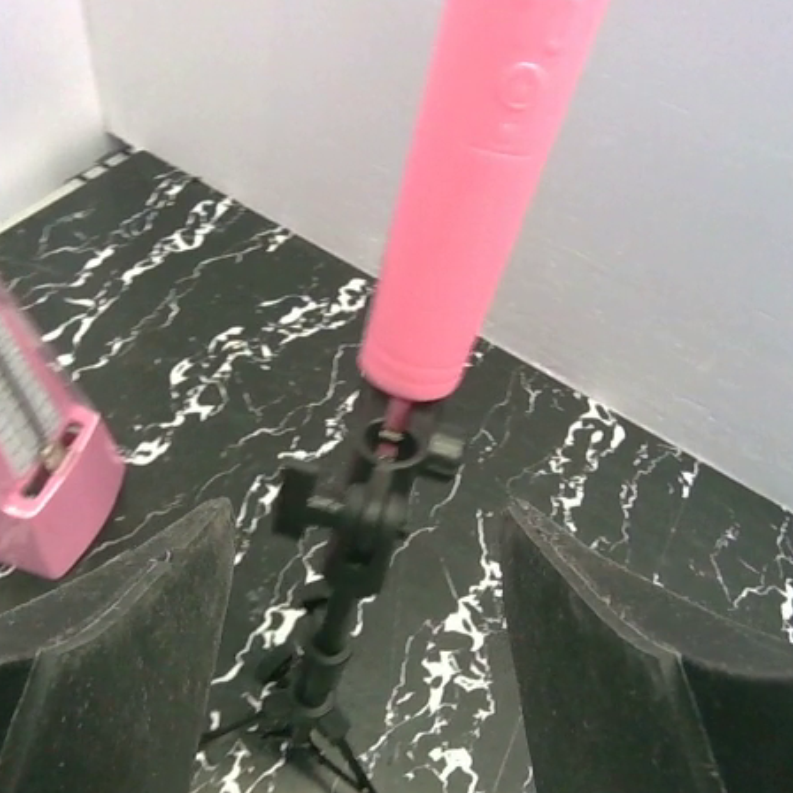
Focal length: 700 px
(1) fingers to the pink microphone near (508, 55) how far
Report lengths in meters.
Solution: 0.102m
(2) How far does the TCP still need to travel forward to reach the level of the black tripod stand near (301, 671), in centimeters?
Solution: 2.8cm
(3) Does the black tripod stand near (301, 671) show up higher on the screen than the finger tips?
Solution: No
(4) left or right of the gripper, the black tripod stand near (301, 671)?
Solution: Left
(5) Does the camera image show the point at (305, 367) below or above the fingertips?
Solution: Above
